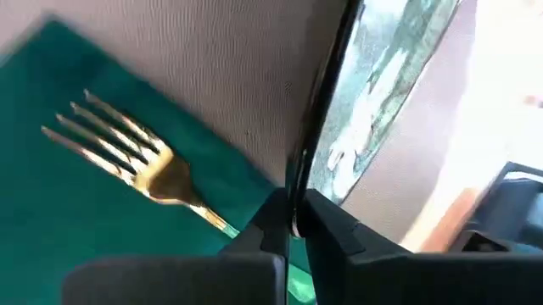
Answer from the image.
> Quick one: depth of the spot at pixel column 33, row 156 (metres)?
0.111
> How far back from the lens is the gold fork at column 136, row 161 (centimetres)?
13.2
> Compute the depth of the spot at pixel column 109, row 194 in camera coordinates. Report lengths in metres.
0.128
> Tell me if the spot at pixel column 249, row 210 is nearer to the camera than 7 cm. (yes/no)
no
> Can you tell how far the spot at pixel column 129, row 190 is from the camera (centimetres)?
13.2
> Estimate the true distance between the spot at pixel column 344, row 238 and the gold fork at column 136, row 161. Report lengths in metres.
0.108
